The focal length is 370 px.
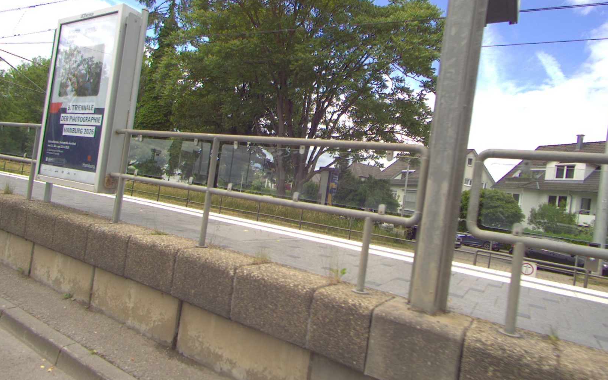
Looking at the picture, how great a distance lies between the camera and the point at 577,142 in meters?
39.0

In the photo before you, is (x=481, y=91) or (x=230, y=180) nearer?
(x=481, y=91)

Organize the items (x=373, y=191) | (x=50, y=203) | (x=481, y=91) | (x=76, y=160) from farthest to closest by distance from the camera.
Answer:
(x=373, y=191) > (x=50, y=203) > (x=76, y=160) > (x=481, y=91)

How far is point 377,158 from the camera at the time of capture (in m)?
16.5

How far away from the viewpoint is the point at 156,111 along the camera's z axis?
26.4 metres

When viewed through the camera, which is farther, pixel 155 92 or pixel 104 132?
pixel 155 92

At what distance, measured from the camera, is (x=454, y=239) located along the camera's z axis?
2.07 metres

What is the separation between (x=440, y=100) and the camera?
216 cm

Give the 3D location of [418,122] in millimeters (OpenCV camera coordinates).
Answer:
(5131, -2878, 16465)

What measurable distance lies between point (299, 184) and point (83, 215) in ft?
55.8

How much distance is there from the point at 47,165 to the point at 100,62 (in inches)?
53.7

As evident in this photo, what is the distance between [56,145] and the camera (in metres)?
4.11

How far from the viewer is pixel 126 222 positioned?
12.9ft

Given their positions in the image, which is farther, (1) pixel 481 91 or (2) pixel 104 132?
(2) pixel 104 132

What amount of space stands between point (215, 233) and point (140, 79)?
5.62 ft

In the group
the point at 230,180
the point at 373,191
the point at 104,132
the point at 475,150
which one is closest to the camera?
the point at 475,150

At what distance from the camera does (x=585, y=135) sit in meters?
38.9

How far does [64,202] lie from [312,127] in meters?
17.1

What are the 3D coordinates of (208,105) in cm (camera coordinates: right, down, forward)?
(-615, -526, 2375)

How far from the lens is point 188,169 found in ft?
133

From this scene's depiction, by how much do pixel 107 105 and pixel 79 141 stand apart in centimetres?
62

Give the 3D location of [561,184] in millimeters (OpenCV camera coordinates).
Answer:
(24563, -505, 35013)

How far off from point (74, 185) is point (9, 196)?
1617mm
